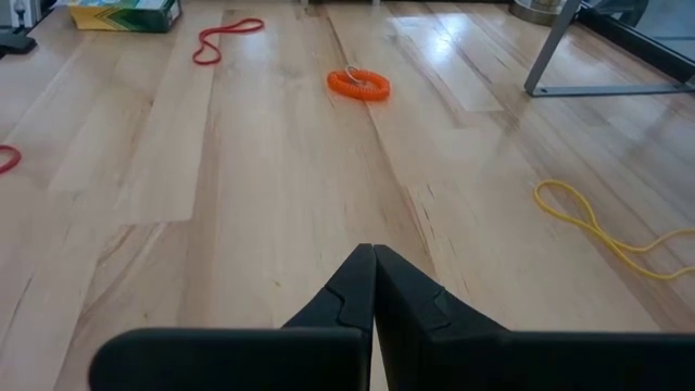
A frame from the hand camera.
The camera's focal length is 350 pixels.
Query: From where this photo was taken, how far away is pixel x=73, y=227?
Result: 20.6 cm.
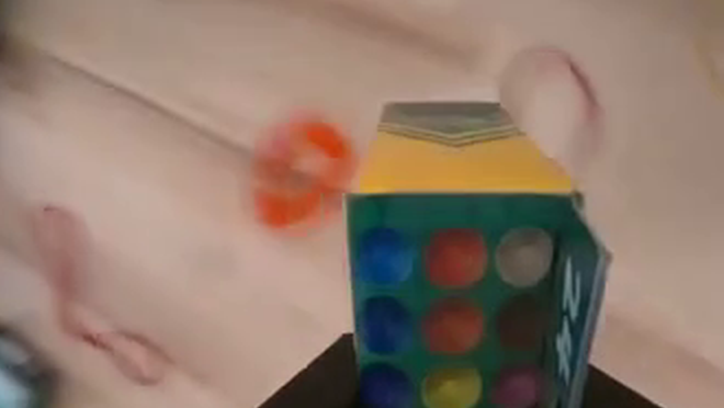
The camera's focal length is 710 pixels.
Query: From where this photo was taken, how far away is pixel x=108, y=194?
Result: 41.7 cm.
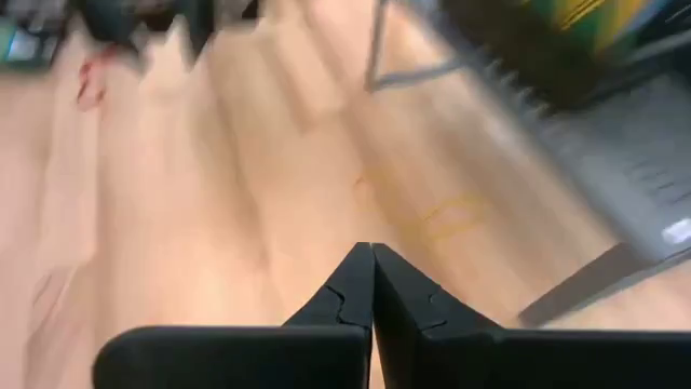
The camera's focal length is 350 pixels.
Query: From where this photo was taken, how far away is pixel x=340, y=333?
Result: 3.7 cm.
